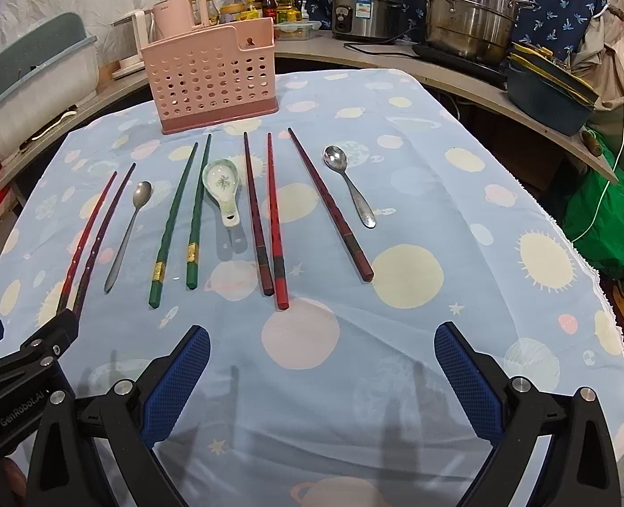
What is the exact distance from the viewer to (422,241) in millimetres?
201

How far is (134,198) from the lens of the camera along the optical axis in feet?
0.848

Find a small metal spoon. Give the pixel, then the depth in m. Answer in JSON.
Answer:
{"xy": [348, 183], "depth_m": 0.252}

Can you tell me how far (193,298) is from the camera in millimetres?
186

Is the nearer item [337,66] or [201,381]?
[201,381]

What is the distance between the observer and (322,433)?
0.408 ft

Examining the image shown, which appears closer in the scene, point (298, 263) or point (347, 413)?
point (347, 413)

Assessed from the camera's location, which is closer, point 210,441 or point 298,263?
point 210,441

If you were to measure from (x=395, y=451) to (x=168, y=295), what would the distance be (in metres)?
0.183

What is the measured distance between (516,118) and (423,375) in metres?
0.562

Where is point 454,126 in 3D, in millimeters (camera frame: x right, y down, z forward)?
(194, -175, 316)

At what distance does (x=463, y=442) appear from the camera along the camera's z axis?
0.357 ft

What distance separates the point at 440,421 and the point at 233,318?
143 millimetres

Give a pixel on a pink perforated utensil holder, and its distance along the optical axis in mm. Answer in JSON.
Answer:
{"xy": [215, 76], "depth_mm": 302}

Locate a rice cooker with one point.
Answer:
(366, 9)

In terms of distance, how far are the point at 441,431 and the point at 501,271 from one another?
0.417 ft

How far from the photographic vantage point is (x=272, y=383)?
145mm

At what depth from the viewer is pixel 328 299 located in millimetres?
179

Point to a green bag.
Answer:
(608, 218)

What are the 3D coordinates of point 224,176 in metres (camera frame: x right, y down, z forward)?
(-0.090, -0.078, 0.264)

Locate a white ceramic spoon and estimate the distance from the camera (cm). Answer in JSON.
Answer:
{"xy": [222, 187], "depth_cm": 25.7}

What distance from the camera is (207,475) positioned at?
109 mm
